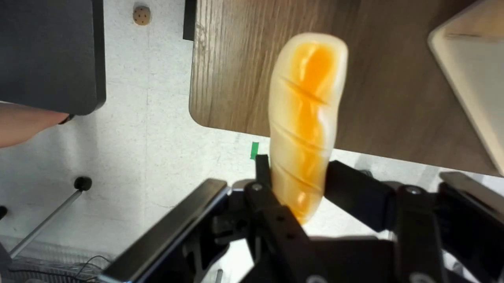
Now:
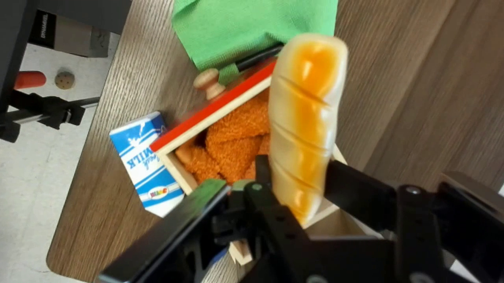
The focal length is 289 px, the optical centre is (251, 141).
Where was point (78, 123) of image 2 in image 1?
out of view
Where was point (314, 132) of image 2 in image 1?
moved
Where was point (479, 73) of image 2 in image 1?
out of view
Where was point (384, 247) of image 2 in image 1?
on the gripper
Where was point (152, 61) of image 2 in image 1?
out of view
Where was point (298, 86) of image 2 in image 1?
moved
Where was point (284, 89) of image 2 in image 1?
moved
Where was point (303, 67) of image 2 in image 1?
moved
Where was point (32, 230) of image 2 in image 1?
[151, 171]
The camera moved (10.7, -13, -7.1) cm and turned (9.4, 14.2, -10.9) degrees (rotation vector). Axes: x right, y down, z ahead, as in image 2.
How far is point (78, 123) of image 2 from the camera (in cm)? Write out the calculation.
In image 1: out of view, so can't triangulate
Depth ≈ 33.9 cm
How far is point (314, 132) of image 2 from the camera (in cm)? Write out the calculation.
In image 1: it moved, so can't triangulate
Depth ≈ 13.4 cm
